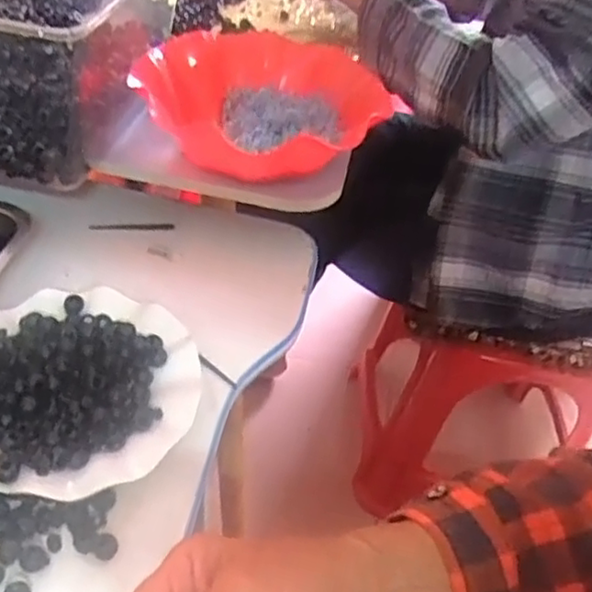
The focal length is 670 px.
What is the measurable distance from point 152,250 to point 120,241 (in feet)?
0.10

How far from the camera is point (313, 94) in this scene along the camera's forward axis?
2.212 ft

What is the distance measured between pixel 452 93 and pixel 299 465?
792 mm

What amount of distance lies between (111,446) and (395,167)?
55.9 cm

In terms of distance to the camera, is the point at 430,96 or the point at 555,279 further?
the point at 555,279

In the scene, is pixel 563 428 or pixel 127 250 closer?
pixel 127 250

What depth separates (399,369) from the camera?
1.29m

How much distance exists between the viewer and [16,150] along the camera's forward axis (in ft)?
1.77

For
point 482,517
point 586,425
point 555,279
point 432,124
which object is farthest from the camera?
point 586,425

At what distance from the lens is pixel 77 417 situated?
1.524 ft

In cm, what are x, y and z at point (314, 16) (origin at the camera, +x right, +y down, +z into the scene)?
(2.4, -37.9, 92.2)

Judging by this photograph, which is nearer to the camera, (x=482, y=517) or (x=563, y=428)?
(x=482, y=517)

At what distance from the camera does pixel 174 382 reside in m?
0.50

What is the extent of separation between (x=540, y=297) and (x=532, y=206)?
0.12m

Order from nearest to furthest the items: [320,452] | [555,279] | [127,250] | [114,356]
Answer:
[114,356]
[127,250]
[555,279]
[320,452]

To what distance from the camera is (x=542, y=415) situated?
1.38 meters

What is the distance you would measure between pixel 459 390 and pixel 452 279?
0.24 m

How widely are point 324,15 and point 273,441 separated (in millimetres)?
714

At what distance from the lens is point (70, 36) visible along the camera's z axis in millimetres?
443

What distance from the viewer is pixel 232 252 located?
637 mm

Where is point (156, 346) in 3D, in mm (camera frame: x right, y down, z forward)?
(-108, 39, 513)

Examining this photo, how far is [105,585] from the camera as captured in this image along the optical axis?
16.06 inches

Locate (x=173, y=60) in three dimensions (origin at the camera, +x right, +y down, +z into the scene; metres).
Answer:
(-0.117, -0.224, 0.635)
